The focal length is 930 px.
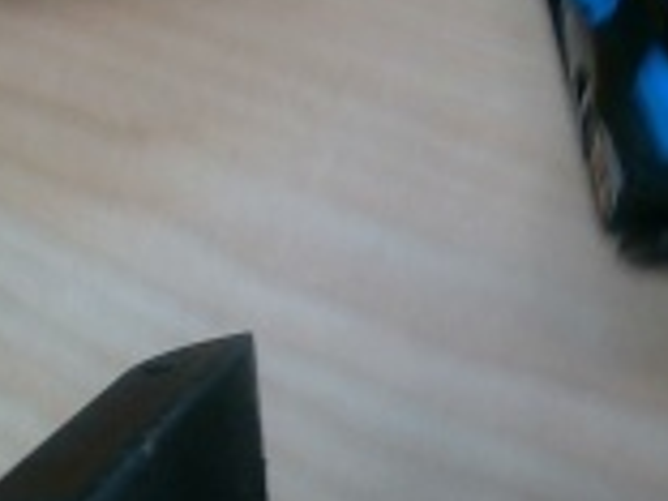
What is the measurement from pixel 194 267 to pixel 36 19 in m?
0.08

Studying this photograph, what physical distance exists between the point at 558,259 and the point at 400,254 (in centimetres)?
3.0

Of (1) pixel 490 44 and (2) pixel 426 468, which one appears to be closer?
(2) pixel 426 468

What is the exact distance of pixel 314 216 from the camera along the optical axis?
18.6 centimetres

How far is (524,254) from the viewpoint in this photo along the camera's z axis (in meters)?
0.17

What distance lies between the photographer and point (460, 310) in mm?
167

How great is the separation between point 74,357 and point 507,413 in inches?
3.07

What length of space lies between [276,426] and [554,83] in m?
0.09

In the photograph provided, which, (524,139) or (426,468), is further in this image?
(524,139)

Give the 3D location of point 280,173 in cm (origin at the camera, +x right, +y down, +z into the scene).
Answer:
(-1.0, -1.5, 19.3)

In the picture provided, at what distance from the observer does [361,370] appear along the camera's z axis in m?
0.17

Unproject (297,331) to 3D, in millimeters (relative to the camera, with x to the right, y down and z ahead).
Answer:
(-6, 15, 172)

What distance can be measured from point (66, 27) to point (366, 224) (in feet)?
0.29

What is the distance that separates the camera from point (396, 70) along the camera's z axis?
0.669 ft

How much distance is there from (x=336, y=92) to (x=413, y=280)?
0.05 meters

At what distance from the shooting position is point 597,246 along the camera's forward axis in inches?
6.68

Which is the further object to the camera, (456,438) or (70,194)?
(70,194)

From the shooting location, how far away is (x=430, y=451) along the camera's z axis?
15.3cm

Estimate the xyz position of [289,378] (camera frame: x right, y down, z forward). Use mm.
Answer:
(-7, 23, 166)

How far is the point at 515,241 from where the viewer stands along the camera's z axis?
0.17 m

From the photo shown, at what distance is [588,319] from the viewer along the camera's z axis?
0.16 metres
